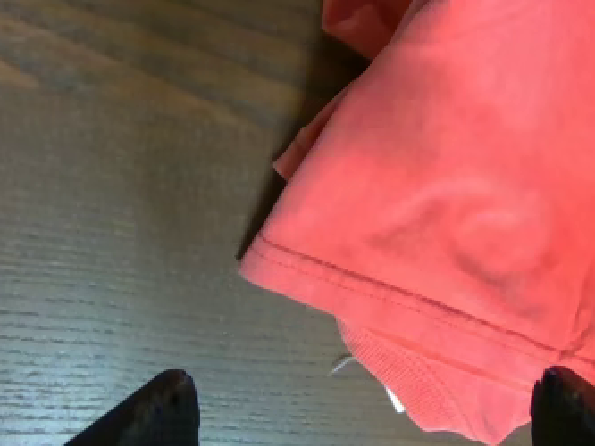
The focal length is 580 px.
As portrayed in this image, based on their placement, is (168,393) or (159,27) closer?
(168,393)

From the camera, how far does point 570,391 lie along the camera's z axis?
0.079 meters

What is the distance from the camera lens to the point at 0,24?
0.687 feet

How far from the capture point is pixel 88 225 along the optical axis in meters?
0.220

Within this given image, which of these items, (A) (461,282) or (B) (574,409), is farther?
(A) (461,282)

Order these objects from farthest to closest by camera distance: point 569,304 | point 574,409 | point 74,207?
point 569,304
point 74,207
point 574,409

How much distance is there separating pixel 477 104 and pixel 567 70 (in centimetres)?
3.9

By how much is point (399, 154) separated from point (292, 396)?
10.9 cm

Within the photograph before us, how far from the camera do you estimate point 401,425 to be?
25.4cm

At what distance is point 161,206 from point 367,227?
0.254 feet

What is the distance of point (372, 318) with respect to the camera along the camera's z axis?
0.227m

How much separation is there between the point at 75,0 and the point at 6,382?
0.450ft

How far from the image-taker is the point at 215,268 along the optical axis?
23.1cm

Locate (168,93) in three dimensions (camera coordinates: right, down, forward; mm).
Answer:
(-48, -49, 223)

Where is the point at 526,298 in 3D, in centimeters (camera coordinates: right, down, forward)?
(9.5, 3.2, 23.3)

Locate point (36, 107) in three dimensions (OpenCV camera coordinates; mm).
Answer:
(-91, -41, 214)

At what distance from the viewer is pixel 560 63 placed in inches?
7.98

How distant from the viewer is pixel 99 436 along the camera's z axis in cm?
7.3

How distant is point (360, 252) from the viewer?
0.221 m

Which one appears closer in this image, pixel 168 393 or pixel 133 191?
pixel 168 393

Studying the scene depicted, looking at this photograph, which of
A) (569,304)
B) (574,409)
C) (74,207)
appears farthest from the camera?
(569,304)

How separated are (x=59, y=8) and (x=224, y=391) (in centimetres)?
15.5

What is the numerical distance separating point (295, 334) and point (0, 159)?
0.125 m
